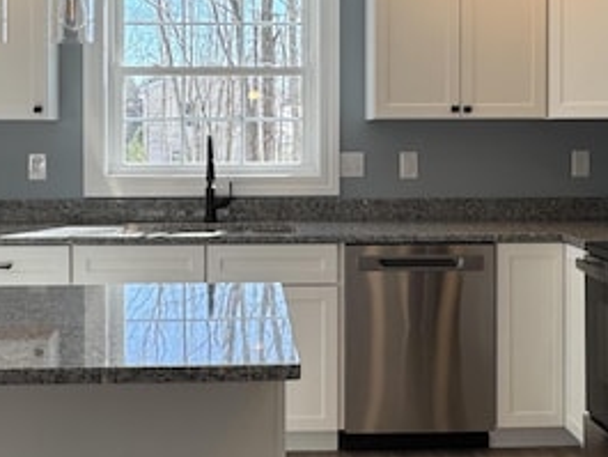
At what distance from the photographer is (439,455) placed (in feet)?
12.8

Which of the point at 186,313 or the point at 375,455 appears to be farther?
the point at 375,455

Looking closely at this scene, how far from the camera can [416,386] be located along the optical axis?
3.86 m

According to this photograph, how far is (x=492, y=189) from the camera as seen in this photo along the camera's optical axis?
438 centimetres

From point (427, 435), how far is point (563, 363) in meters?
0.66

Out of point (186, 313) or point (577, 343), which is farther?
point (577, 343)

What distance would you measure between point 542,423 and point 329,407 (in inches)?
36.1

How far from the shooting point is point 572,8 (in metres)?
3.86

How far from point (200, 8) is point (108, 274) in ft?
4.67

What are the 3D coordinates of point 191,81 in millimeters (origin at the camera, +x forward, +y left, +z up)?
(4344, 556, 729)

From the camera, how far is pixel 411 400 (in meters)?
3.87

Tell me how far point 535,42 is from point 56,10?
8.01 ft

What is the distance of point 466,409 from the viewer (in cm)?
388

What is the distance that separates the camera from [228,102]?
437 cm

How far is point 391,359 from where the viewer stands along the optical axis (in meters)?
3.84

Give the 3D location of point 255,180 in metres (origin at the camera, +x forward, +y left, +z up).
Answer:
(4.29, 0.23, 0.24)

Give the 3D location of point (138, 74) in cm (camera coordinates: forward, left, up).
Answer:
(430, 81, 76)

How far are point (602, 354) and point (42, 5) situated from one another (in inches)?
109

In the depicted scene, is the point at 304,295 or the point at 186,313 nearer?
the point at 186,313

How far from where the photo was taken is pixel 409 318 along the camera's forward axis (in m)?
3.81

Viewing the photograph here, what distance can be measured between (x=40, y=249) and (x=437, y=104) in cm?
184
